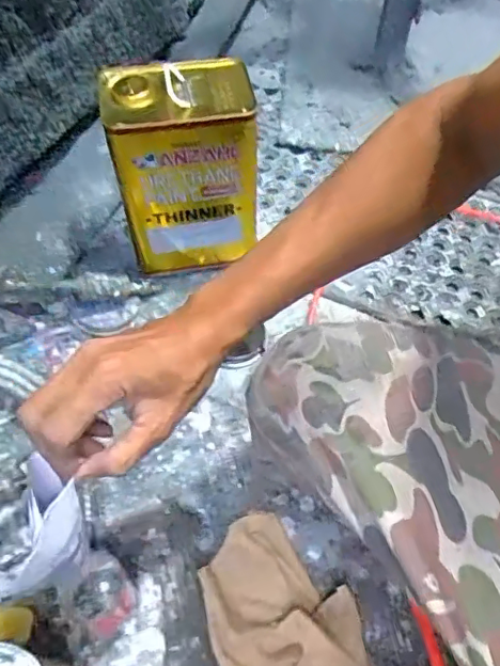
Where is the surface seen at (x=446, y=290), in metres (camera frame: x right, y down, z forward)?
(0.284, -0.061, 0.844)

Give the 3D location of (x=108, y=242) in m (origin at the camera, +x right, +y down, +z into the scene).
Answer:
(-0.205, -0.133, 0.873)

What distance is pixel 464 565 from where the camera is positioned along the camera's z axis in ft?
0.98

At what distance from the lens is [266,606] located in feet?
1.99

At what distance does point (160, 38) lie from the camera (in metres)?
1.05

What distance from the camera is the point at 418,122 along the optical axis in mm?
388

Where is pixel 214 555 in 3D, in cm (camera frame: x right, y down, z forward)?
(-3.6, 22.9, 63.3)

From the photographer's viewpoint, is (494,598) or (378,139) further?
(378,139)

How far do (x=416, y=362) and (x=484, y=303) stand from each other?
20.29 inches

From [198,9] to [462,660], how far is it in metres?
1.18

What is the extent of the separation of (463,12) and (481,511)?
1401mm

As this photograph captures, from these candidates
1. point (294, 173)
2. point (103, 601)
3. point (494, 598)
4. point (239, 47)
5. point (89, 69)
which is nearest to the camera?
point (494, 598)

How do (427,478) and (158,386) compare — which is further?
(158,386)

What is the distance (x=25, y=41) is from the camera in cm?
75.2

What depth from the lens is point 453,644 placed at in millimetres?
298

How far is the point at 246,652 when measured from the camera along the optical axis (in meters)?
0.57

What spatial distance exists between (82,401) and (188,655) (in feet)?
1.10

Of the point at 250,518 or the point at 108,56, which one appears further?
the point at 108,56

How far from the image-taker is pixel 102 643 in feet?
1.91

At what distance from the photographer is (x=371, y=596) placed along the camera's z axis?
0.62 meters

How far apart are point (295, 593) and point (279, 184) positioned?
0.62 meters

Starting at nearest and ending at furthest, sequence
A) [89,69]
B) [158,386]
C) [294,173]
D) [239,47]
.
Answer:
[158,386] → [89,69] → [294,173] → [239,47]

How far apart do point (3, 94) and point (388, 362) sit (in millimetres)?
643
